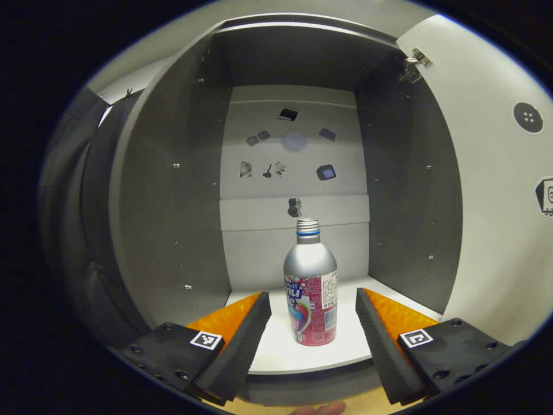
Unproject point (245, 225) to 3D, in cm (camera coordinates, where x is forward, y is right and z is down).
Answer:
(40.4, -7.1, 4.6)

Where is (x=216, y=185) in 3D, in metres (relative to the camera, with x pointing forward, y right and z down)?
(0.391, -0.134, -0.054)

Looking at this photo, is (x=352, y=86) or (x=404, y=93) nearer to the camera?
(x=404, y=93)

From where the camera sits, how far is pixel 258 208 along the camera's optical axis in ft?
1.342

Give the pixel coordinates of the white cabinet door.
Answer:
[490,202]

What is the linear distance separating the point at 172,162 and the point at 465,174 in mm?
370

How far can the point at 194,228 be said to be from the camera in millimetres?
268

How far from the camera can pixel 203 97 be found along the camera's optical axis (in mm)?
249

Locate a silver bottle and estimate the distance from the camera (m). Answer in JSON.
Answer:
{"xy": [310, 271], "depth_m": 0.177}

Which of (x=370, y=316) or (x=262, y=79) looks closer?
(x=370, y=316)

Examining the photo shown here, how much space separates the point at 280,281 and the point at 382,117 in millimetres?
492

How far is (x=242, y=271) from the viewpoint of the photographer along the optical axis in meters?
0.399

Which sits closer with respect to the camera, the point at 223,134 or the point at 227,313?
the point at 227,313

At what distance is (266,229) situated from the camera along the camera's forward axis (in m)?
0.405

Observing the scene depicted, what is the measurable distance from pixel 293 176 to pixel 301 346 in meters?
0.386

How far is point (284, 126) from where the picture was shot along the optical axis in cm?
42.7

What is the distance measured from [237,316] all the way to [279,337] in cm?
17.4

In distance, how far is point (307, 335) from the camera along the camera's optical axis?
180mm

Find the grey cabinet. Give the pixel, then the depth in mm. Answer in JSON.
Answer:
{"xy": [174, 202], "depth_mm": 209}

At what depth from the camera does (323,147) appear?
1.391ft
